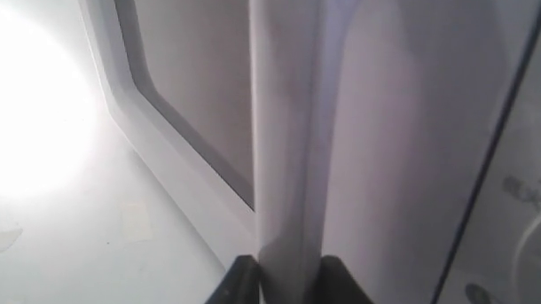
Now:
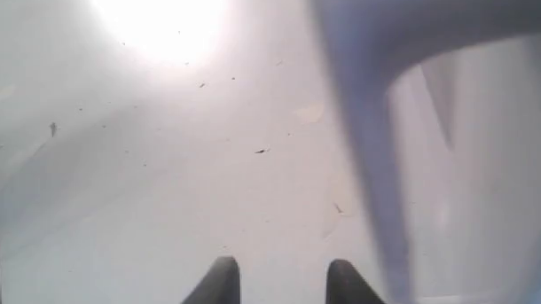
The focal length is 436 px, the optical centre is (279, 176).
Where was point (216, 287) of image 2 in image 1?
on the gripper
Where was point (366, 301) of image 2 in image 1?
on the gripper
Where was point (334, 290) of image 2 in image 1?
on the gripper
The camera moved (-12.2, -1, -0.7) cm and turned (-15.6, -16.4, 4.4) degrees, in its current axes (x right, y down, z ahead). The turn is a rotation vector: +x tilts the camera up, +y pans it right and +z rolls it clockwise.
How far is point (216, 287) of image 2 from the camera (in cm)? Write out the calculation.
Match in image 1: it moves with the camera, so can't triangulate
Depth ≈ 9.7 cm
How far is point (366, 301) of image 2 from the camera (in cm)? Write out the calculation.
Match in image 1: it moves with the camera, so can't triangulate
Depth ≈ 9.4 cm
